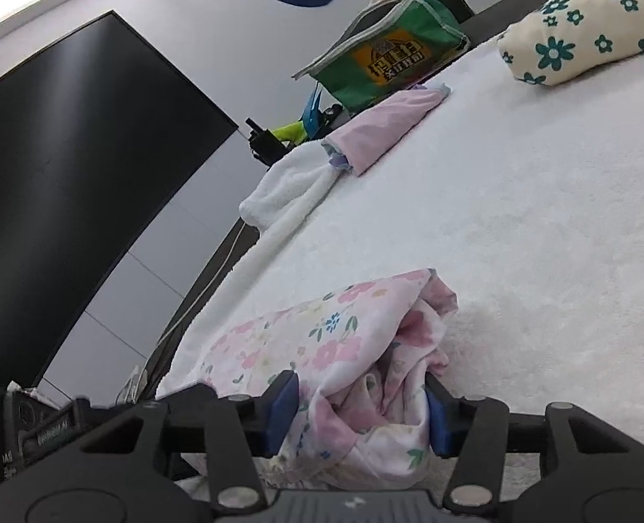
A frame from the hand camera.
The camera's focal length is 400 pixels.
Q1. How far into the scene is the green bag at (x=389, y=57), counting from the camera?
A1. 61.7cm

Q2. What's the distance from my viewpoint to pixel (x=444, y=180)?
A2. 30.2cm

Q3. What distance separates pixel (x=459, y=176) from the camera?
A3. 28.9cm

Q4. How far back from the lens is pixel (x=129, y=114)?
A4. 213.6cm

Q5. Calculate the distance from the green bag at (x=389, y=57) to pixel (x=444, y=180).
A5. 42.8cm

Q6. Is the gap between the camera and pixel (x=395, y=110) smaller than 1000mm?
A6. Yes

